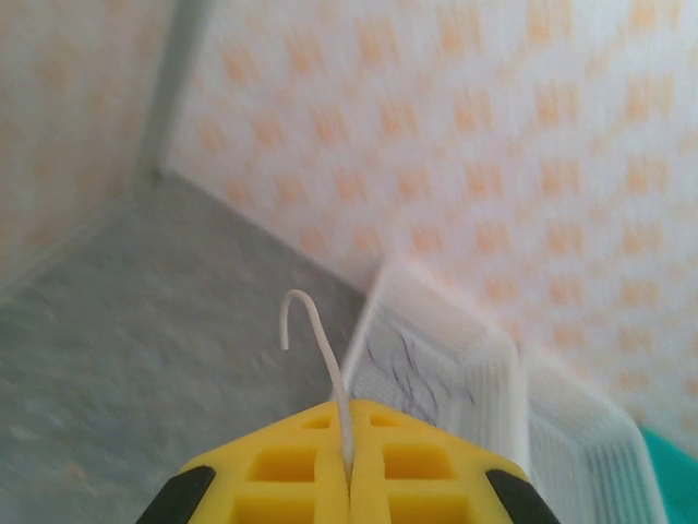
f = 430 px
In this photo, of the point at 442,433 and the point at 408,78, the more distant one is the point at 408,78.
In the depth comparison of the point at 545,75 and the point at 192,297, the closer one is the point at 545,75.
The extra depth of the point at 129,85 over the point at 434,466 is 18.2 inches.
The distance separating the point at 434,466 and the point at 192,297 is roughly 21.6 inches.
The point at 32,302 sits 18.4 inches from the camera.
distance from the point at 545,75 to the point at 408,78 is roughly 6.2 inches
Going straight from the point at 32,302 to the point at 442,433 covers 21.0 inches.
